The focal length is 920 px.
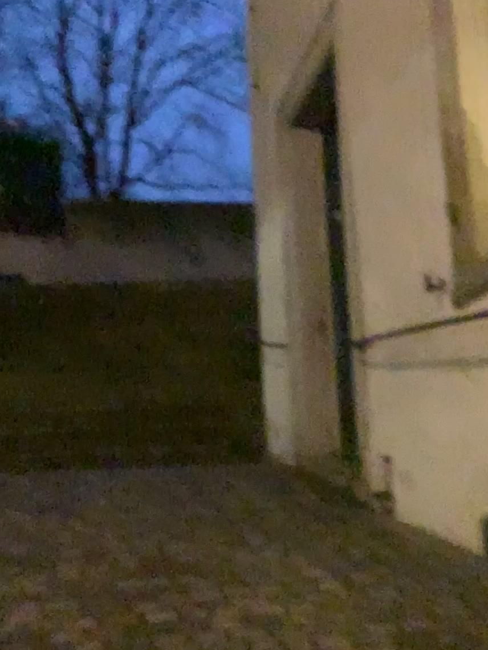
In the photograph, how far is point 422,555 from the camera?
3.29 meters

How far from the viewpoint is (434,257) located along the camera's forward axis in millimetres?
3701

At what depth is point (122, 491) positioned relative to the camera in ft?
16.2

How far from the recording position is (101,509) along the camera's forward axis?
447 cm

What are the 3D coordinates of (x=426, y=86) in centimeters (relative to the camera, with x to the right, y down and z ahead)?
(73, -95, 371)

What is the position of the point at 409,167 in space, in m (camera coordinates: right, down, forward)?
(0.69, -0.66, 3.87)

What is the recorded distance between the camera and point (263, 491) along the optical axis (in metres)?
4.83

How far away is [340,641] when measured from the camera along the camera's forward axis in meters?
2.23

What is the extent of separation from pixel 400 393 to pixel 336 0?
2.20 m

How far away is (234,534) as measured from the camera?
3.72m

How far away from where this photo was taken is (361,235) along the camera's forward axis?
4437 millimetres

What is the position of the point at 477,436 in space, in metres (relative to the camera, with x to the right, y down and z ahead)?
(0.81, 0.39, 3.19)

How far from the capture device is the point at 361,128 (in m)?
4.43
